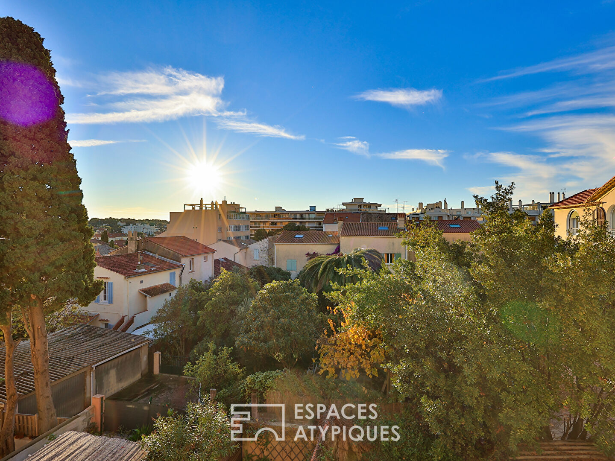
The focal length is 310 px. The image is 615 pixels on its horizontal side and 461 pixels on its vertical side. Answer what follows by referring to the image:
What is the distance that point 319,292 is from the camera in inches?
716

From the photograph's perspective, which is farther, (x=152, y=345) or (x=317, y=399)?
(x=152, y=345)

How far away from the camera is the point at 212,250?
27166mm

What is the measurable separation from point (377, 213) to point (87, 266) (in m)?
54.7

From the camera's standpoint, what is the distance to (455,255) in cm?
847

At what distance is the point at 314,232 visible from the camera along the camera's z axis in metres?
32.1

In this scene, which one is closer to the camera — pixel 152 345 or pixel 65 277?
pixel 65 277

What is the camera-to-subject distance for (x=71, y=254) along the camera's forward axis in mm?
9201

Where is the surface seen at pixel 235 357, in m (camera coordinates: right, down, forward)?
(-2.79, 4.92, 12.23)

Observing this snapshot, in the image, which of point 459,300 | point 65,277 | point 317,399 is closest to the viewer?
point 459,300

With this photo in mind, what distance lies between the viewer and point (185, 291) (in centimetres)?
1682

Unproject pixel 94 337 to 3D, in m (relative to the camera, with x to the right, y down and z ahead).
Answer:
(-9.10, 4.60, 13.67)

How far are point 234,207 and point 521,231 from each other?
54.6 m

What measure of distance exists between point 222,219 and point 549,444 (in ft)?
142

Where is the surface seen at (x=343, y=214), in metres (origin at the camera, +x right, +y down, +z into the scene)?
(6.98, -3.08, 59.99)

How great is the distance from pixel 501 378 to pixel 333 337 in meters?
4.49

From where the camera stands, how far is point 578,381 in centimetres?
524

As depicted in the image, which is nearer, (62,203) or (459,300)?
(459,300)

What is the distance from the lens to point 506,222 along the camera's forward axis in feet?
21.3

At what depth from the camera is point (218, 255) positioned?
106 ft

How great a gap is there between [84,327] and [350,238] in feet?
62.6

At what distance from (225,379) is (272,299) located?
302 centimetres

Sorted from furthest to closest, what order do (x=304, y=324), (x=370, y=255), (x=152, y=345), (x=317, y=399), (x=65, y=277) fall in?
1. (x=370, y=255)
2. (x=152, y=345)
3. (x=304, y=324)
4. (x=65, y=277)
5. (x=317, y=399)
